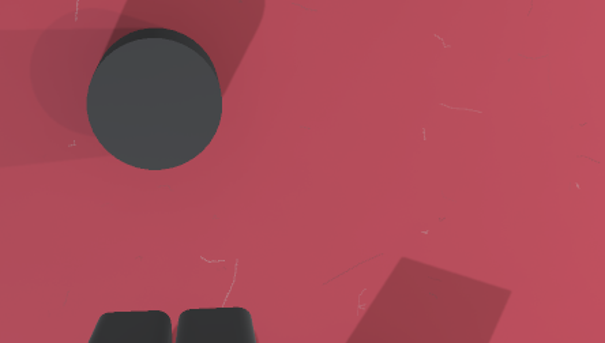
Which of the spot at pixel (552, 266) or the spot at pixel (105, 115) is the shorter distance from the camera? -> The spot at pixel (105, 115)
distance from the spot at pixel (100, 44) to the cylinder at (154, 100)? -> 4.0 cm
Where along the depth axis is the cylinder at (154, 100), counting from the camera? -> 34.4 cm
